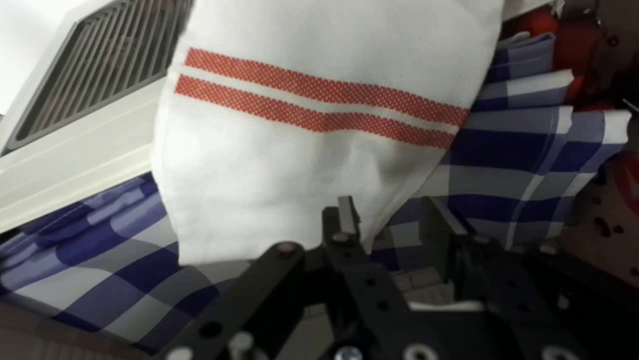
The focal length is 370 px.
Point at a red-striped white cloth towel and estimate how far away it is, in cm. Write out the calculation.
Pixel: (320, 89)
Edge pixels: (155, 132), (456, 132)
Apparent size = 456 - 155 = 301 px
True size ≈ 15.4 cm
Depth = focal length × true size / apparent size = 370 × 15.4 / 301 = 18.9 cm
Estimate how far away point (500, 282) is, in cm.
9.7
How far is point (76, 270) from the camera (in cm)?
25.7
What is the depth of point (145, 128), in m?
0.214
